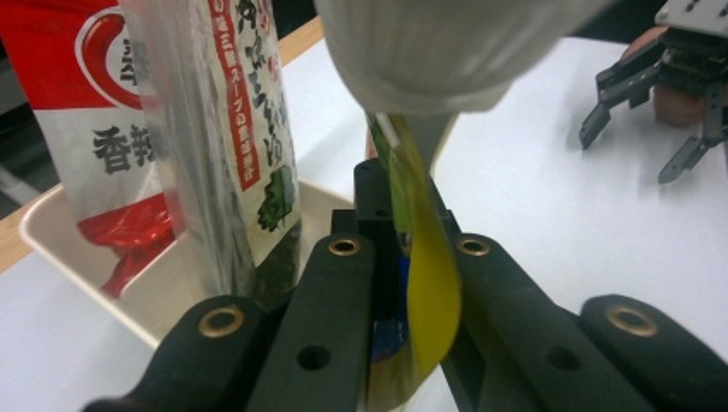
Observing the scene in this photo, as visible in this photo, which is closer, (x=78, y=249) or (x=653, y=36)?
(x=78, y=249)

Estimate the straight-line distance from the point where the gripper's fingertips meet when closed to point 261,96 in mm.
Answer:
85

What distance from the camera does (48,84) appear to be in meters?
0.19

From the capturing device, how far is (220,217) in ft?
0.46

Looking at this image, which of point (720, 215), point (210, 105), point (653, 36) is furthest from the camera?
point (653, 36)

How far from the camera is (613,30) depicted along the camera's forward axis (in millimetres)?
560

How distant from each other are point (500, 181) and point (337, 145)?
16.6cm

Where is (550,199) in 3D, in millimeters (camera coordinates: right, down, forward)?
(162, -6, 324)

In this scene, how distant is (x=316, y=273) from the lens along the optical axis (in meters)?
0.07

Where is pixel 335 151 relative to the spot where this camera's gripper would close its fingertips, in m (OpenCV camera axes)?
(-0.034, -0.051, 0.275)

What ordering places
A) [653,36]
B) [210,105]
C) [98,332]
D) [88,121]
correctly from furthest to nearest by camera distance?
1. [653,36]
2. [98,332]
3. [88,121]
4. [210,105]

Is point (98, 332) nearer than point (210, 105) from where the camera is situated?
No

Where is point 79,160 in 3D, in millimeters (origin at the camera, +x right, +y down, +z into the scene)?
(-151, -24, 196)

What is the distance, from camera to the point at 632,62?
0.34m

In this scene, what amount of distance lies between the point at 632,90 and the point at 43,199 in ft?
1.53

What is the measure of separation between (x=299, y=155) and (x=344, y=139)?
0.166 ft

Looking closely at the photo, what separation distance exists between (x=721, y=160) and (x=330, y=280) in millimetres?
448

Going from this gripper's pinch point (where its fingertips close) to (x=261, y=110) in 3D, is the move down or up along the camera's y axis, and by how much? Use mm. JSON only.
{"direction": "up", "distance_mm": 37}

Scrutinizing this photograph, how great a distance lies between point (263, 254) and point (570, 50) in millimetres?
540

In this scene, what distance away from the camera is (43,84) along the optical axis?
0.18 metres

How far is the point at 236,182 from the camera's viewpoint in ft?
0.49

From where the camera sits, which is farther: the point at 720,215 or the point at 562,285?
the point at 720,215

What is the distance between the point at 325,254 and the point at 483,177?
0.978ft

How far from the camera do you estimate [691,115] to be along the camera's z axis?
36.1cm

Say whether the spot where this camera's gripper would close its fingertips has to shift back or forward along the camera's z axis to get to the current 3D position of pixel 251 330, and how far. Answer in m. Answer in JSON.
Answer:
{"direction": "back", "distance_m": 0.049}

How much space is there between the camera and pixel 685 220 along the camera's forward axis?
0.30 metres

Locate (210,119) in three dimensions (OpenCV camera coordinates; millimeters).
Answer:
(-53, -30, 127)
